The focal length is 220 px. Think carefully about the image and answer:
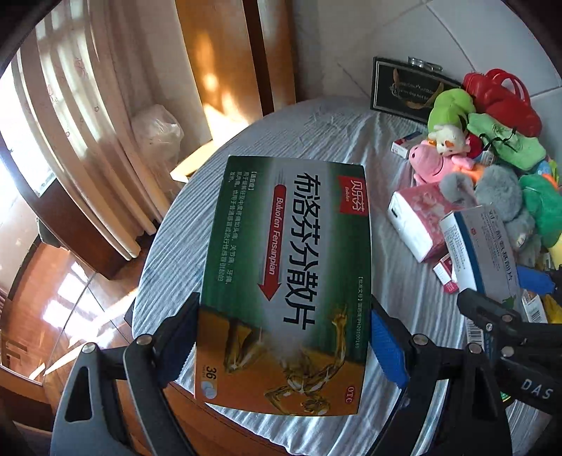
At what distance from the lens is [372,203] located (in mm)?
323

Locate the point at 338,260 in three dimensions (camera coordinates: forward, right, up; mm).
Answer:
(104, 29, -11)

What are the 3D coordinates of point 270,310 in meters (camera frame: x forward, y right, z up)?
(0.096, -0.004, -0.034)

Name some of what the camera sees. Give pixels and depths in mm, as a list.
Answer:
- table (351, 140): 456 mm
- ibuprofen box (284, 280): 101 mm

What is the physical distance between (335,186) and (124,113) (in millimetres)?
1400

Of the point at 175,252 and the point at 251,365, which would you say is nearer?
the point at 251,365

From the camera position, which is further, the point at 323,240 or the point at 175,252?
the point at 175,252

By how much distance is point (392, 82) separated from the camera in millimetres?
447

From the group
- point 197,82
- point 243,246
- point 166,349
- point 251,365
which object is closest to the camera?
point 166,349

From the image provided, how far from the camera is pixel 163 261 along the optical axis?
305mm

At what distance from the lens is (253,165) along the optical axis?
0.406 ft

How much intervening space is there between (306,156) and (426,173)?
0.792 feet

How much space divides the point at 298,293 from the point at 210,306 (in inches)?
1.71

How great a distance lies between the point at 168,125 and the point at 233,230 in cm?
114.0

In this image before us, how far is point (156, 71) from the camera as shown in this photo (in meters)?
0.85

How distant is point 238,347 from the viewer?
90 millimetres

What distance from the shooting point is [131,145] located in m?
0.94

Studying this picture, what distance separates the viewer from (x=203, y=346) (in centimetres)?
9.0
